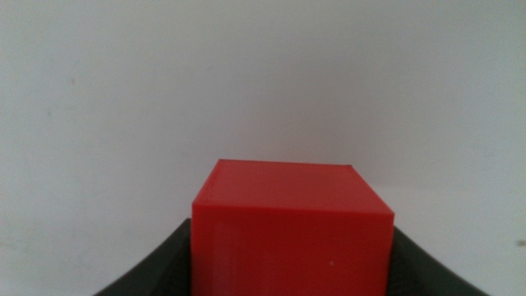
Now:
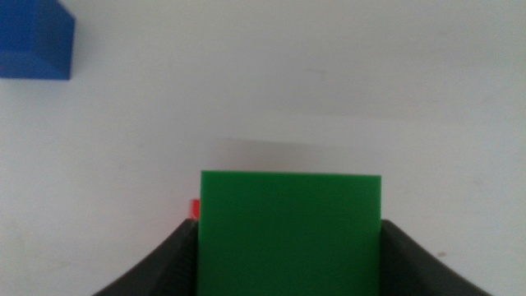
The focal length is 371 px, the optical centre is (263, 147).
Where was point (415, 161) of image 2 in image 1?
[500, 102]
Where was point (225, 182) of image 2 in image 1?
moved
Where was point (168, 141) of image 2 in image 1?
[111, 80]
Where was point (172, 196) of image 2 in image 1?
[129, 159]
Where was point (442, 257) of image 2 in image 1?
[513, 238]
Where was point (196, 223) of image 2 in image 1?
on the gripper
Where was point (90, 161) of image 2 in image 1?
[10, 107]
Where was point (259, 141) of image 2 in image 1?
[254, 74]
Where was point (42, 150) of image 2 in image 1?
out of view
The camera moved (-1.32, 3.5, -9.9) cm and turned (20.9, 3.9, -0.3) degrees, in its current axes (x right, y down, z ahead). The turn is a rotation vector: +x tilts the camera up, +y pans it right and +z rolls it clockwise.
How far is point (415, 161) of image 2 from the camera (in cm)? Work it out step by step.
Match in image 1: (500, 102)
Lens distortion: small
With the camera's turn undone = (500, 102) rotated by (-20.9, -3.9, 0.3) degrees = (471, 240)
Disparity in y = 240 - 161 = 79 px
Pixels from centre = 240 - 147 = 93 px
Depth = (focal length * move down - pixels from centre * move ahead) / disparity = (371 * 3.5 - 93 * (-9.9)) / 79 = (1298.5 - (-920.7)) / 79 = 2219.2 / 79 = 28.1 cm
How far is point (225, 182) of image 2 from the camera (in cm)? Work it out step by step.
Match in image 1: it moved, so can't triangulate
Estimated depth ~ 11.2 cm
